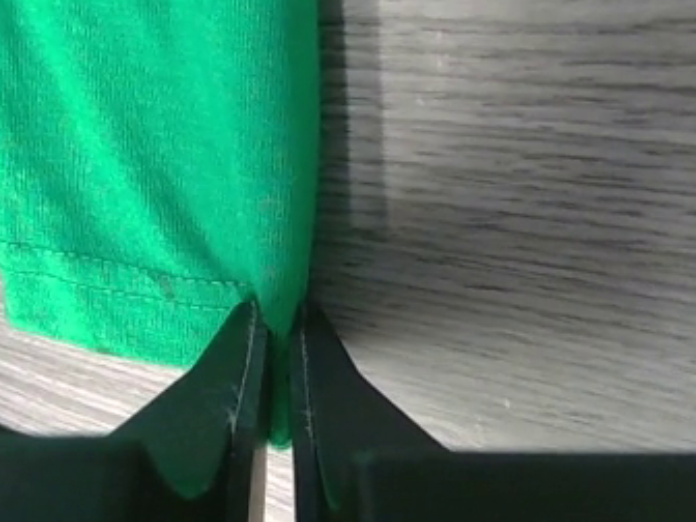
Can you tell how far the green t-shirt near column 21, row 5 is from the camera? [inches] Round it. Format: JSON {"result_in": 6}
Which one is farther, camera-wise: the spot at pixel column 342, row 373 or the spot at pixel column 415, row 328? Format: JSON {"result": "spot at pixel column 415, row 328"}
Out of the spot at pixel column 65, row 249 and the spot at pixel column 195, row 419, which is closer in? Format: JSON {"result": "spot at pixel column 195, row 419"}
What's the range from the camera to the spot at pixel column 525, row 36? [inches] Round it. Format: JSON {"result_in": 4}
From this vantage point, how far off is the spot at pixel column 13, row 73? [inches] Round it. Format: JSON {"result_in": 6}
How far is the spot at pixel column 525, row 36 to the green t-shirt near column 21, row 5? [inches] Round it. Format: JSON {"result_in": 4}
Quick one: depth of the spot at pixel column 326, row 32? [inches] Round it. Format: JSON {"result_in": 5}
